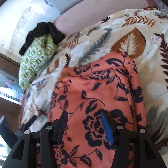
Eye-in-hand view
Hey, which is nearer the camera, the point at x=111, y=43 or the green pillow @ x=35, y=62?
the point at x=111, y=43
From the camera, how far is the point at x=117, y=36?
approximately 23.7 centimeters
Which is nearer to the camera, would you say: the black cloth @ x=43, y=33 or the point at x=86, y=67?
the point at x=86, y=67
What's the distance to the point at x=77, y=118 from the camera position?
approximately 13.6 centimeters
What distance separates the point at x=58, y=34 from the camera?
approximately 42.5 centimeters
